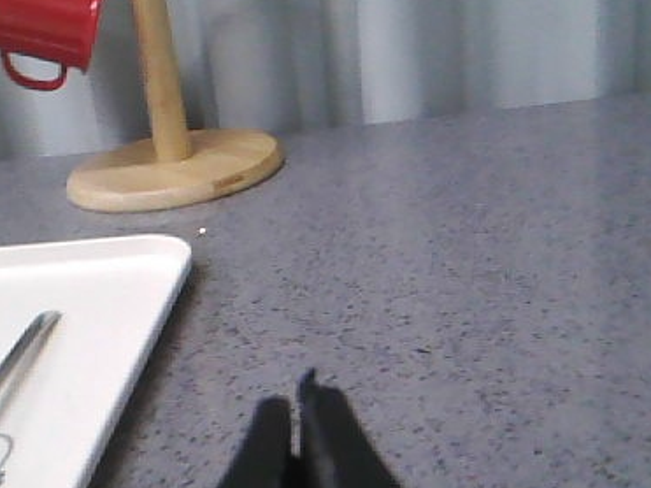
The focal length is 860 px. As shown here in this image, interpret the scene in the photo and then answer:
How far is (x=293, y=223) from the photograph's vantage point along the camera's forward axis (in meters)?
0.49

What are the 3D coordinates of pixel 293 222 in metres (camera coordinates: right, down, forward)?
(-0.018, -0.013, 0.492)

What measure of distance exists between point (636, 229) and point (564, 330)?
0.11 meters

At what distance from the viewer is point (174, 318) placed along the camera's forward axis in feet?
1.29

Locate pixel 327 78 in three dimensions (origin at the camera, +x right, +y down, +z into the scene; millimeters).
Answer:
(1, -130, 675)

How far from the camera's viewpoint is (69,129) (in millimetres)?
694

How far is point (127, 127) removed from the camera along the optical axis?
2.269 feet

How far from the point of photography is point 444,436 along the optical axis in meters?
0.29

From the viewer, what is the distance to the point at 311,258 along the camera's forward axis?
44.0cm

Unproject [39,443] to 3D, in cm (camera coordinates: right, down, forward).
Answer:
(-10.4, 7.2, 31.2)

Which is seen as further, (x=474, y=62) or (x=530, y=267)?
(x=474, y=62)

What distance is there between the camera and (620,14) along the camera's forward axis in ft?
2.11

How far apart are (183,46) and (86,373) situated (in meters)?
0.37

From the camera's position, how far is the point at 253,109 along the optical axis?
0.67 metres

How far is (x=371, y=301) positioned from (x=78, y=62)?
0.27 metres

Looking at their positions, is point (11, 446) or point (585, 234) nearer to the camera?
point (11, 446)

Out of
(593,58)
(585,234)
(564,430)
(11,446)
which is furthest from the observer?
(593,58)

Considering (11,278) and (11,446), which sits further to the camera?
(11,278)

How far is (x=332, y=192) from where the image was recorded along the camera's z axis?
1.748ft

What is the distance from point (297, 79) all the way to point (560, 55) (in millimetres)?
200

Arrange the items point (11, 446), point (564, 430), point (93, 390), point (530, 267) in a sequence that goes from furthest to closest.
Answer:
point (530, 267) → point (93, 390) → point (11, 446) → point (564, 430)

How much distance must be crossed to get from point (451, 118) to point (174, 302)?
32.2 centimetres

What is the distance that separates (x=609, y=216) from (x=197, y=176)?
0.824 ft
